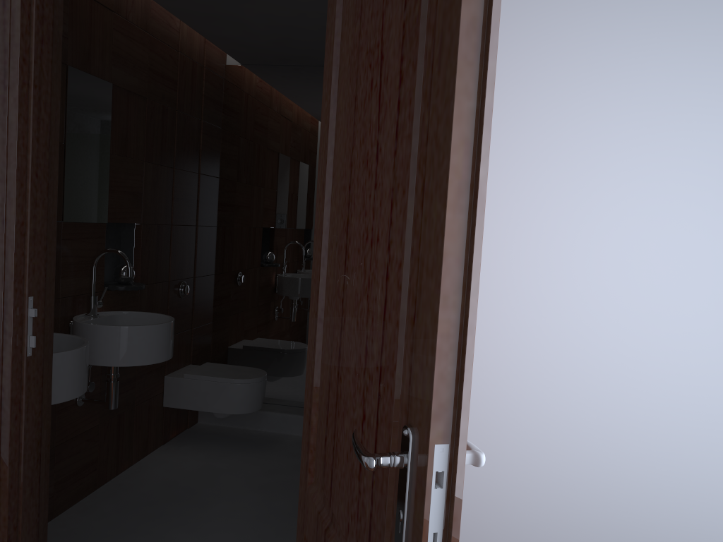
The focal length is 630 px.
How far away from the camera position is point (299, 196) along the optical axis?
401cm

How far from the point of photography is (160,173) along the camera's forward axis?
132 inches

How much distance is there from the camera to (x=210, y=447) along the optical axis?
3635 millimetres

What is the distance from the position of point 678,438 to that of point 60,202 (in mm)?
2367

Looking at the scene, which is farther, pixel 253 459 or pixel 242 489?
pixel 253 459

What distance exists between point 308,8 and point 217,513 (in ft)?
7.71

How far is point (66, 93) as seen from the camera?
8.36 ft

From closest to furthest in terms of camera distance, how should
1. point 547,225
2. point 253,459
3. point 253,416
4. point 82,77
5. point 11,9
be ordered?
1. point 547,225
2. point 11,9
3. point 82,77
4. point 253,459
5. point 253,416

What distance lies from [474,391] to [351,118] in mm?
604

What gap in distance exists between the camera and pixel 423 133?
2.17 ft

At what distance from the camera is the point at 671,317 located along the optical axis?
1188 millimetres

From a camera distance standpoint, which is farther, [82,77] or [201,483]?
[201,483]

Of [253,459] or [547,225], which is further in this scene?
[253,459]

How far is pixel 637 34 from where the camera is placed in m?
1.17

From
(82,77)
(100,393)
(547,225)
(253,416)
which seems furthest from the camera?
(253,416)

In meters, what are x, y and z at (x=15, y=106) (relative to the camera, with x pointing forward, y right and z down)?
(1.35, -0.75, -0.35)

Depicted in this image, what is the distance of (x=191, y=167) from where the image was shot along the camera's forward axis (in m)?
3.70

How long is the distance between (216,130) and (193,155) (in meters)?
0.35

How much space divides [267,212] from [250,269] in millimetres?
395

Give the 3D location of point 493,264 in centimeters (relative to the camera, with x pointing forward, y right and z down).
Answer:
(124, 26, -1)

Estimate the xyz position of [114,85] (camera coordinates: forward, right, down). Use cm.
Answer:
(288, -114, -85)

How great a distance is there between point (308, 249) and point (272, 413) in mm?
1063

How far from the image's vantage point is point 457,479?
0.61 meters
